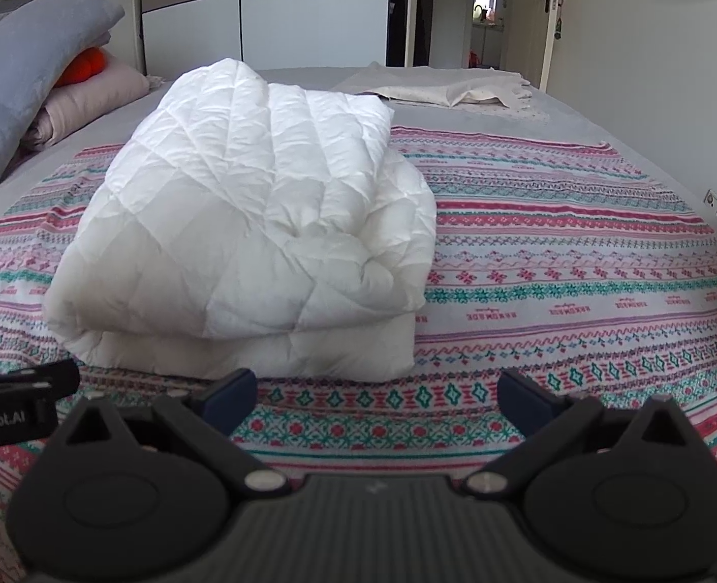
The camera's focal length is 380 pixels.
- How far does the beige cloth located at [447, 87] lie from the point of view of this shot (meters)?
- About 0.802 m.
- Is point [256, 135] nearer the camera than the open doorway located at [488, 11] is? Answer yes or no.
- Yes.
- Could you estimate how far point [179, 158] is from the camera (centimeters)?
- About 22.1 cm.
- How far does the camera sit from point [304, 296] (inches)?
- About 6.9 in.
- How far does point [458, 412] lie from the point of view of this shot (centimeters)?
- About 21.0 cm.
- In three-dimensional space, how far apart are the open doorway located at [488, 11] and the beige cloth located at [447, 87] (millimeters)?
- About 4124 mm.
